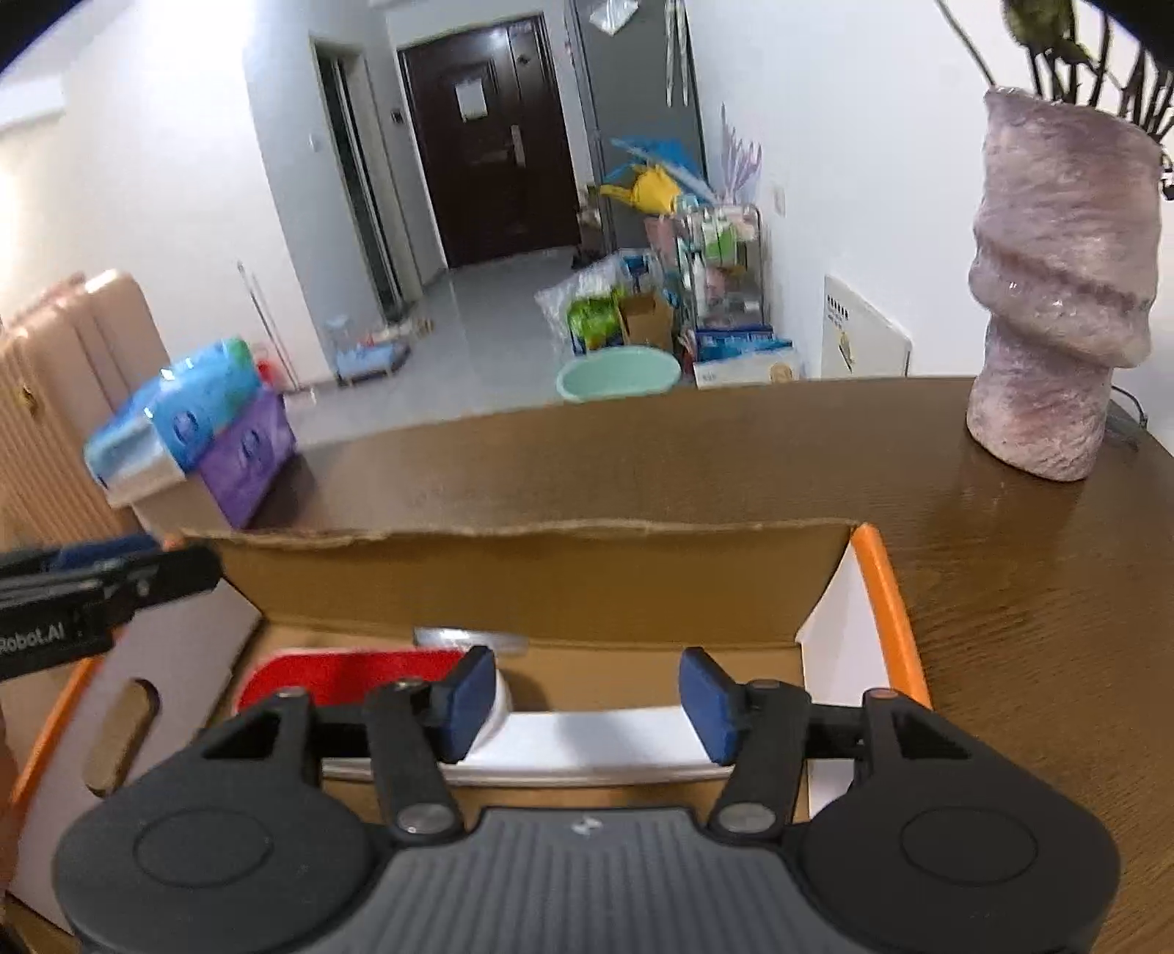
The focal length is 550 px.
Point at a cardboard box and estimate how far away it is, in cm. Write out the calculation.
Location: (646, 316)
Edges: (621, 323), (673, 323)
Size in the image = 673 - 621 = 52 px
Actual size ~ 19.9 cm
Distance = focal length * actual size / size in the image = 550 * 19.9 / 52 = 210.5 cm
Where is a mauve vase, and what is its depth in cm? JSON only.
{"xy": [1041, 398], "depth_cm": 24.0}
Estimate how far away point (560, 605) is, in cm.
21.2
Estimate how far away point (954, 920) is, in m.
0.033
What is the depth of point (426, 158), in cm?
350.2
